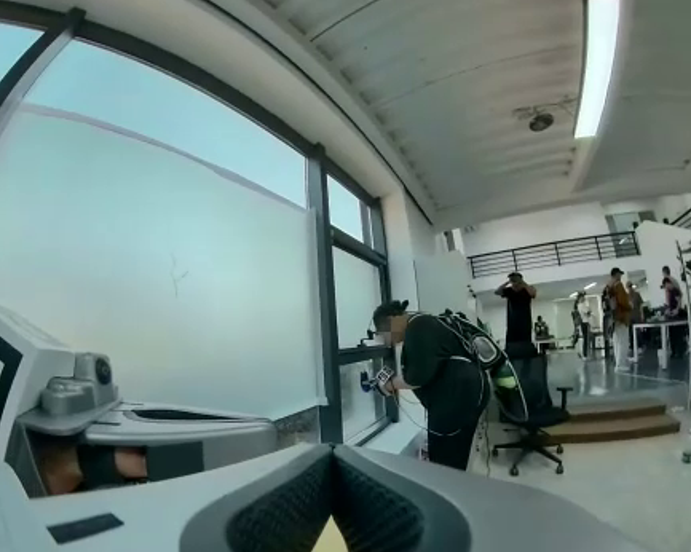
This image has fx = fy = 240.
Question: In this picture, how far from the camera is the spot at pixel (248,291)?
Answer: 1.09 meters

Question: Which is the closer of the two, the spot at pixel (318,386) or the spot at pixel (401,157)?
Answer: the spot at pixel (318,386)

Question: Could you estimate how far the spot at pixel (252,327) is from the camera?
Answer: 1.06 meters

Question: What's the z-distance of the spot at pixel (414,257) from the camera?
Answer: 2.22 meters

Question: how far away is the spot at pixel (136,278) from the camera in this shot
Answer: 0.69 meters

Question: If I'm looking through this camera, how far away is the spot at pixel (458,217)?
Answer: 3.19 meters

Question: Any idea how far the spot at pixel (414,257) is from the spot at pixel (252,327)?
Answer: 1.62 meters

